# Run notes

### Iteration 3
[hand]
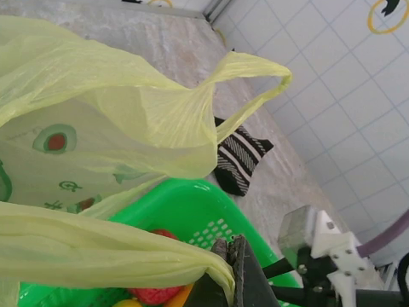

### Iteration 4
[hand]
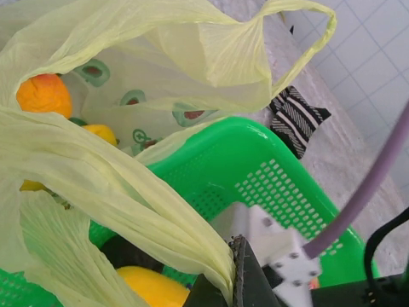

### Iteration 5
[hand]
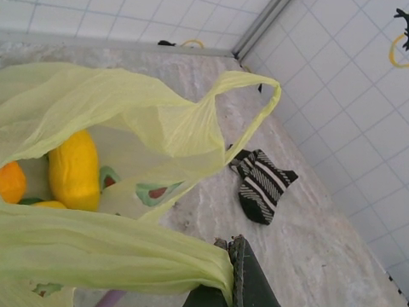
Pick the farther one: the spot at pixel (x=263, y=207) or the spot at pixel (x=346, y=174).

The more distant is the spot at pixel (x=346, y=174).

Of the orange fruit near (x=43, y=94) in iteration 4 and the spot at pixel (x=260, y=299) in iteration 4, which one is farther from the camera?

That would be the orange fruit near (x=43, y=94) in iteration 4.

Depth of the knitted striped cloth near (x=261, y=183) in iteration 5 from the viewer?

It's about 58cm away.

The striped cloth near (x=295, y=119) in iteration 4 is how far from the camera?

About 57cm from the camera.

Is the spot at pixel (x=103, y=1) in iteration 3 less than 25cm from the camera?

nope

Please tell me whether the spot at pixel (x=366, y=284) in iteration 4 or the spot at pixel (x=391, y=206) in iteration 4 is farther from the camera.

The spot at pixel (x=391, y=206) in iteration 4 is the farther one.

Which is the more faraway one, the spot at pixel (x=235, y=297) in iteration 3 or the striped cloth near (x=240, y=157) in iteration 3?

Farther: the striped cloth near (x=240, y=157) in iteration 3

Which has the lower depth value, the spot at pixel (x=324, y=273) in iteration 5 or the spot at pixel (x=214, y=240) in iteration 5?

The nearer one is the spot at pixel (x=214, y=240) in iteration 5.

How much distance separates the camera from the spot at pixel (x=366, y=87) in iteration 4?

Maybe 74cm.

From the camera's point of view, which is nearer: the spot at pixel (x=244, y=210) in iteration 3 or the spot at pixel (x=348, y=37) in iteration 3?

The spot at pixel (x=244, y=210) in iteration 3 is closer.

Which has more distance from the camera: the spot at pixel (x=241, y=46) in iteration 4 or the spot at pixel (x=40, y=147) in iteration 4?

The spot at pixel (x=241, y=46) in iteration 4 is farther.

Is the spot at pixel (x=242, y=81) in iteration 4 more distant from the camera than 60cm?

nope

